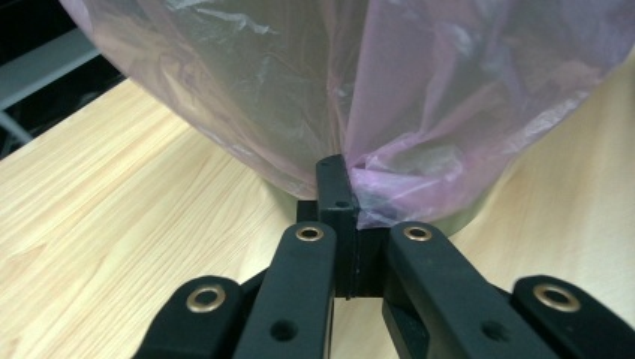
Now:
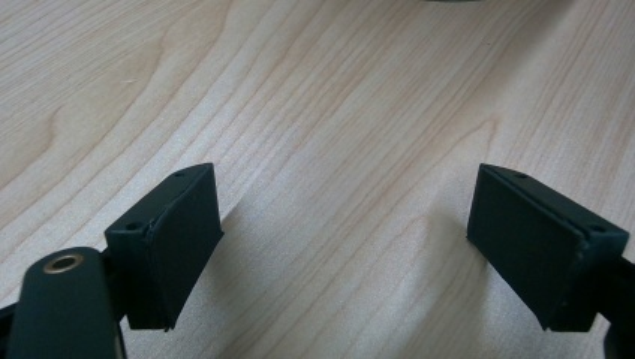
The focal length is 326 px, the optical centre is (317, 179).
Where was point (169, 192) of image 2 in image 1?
on the gripper
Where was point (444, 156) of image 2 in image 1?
out of view
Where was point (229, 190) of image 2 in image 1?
out of view
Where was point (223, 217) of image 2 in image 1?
out of view
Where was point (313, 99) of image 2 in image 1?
out of view
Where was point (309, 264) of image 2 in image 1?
out of view
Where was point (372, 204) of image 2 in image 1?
out of view
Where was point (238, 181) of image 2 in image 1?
out of view
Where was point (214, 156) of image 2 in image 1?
out of view
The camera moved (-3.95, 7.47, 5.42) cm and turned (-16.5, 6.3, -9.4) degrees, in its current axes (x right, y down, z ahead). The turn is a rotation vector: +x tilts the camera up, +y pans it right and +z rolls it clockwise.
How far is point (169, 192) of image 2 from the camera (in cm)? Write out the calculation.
Same point in image 1: it moves with the camera, so can't triangulate
Depth: about 7.3 cm
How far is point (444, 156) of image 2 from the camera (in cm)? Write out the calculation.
Same point in image 1: out of view, so can't triangulate
Depth: about 11.5 cm
